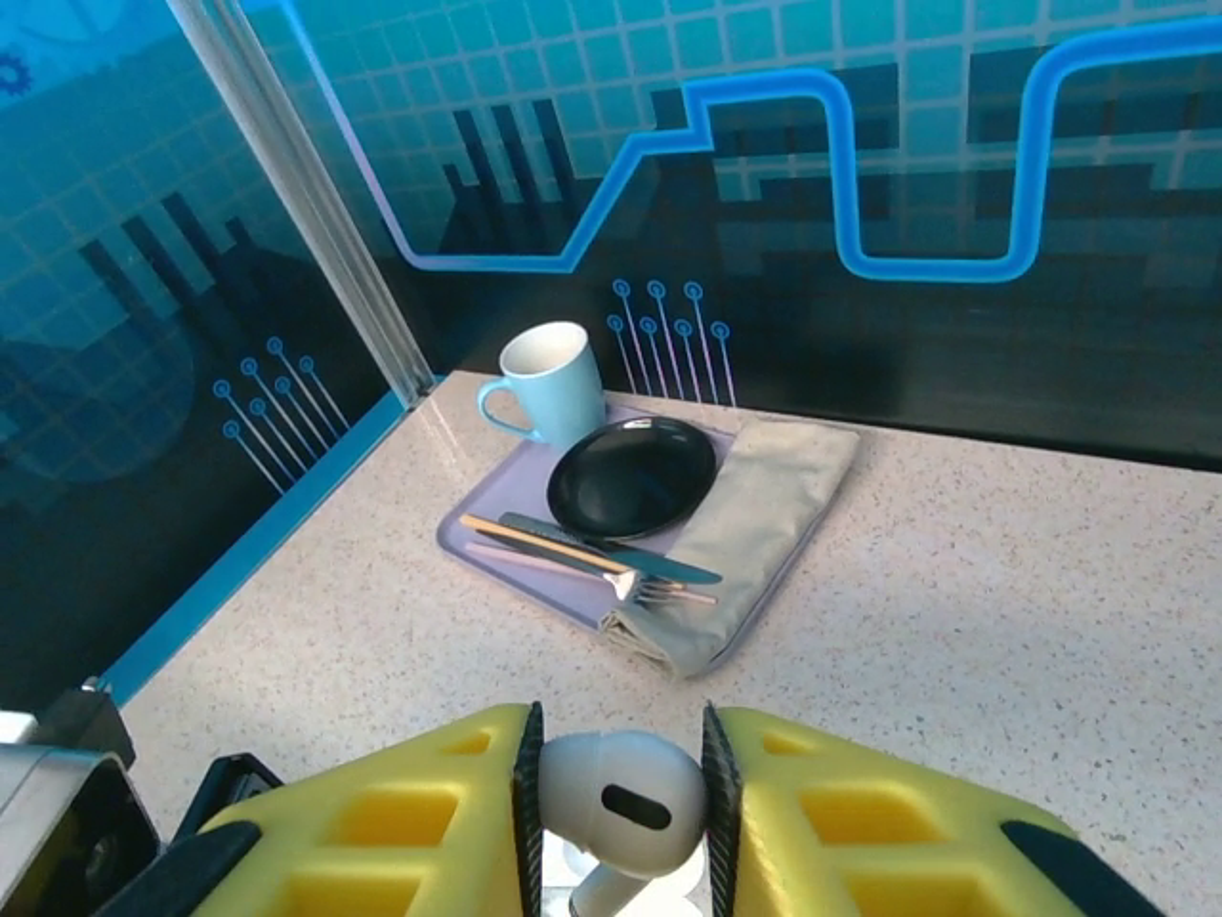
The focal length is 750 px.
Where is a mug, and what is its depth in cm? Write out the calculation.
Pixel: (539, 379)
Opposite edges: (523, 331), (552, 446)
Apparent span = sqrt((552 - 523)^2 + (446 - 331)^2) = 119 px
Physical span ≈ 11.1 cm
Depth = focal length * physical span / apparent span = 750 * 11.1 / 119 = 70.0 cm
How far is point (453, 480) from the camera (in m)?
0.751
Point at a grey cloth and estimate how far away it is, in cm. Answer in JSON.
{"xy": [774, 501], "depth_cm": 57.5}
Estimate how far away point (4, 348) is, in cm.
59.8
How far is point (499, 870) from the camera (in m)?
0.062
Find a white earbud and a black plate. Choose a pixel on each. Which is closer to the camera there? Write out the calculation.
White earbud: pixel (615, 799), depth ≈ 8.3 cm
Black plate: pixel (634, 476), depth ≈ 65.8 cm
Compare the depths: 8.3 < 65.8
Closer: white earbud
